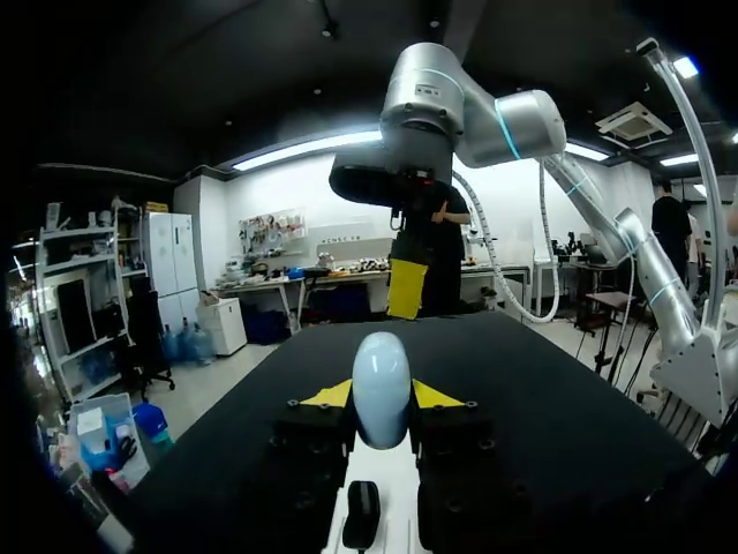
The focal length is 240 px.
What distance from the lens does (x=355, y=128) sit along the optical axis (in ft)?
8.097

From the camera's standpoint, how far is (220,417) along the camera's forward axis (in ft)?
0.980

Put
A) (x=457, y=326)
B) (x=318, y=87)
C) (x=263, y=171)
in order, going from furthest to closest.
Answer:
(x=263, y=171) → (x=318, y=87) → (x=457, y=326)

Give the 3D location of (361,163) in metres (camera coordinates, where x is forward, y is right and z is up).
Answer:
(0.188, -0.021, 0.109)

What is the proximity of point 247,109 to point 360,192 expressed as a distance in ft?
12.193

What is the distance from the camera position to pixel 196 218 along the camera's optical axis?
8.827 feet

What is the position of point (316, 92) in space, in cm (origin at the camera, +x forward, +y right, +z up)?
(224.4, -88.0, 251.1)

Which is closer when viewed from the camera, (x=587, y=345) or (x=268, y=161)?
(x=587, y=345)

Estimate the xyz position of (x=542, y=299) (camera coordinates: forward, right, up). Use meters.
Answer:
(3.072, 2.322, -0.134)

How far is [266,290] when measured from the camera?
3.085 metres

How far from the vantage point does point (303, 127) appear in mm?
2599

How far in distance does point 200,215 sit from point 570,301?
5.731m

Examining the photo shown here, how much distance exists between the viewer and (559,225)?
2852mm

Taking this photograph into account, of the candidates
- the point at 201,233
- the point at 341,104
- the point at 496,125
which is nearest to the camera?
the point at 496,125

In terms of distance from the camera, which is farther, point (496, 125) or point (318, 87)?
point (318, 87)

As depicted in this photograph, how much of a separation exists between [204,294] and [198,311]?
8.10 inches

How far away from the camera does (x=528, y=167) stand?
2789 millimetres

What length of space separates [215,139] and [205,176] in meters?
0.624

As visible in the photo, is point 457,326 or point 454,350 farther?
point 457,326

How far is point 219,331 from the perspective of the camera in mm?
2237

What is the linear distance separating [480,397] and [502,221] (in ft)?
10.384

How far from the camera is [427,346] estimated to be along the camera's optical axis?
561 millimetres

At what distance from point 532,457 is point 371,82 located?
11.457ft
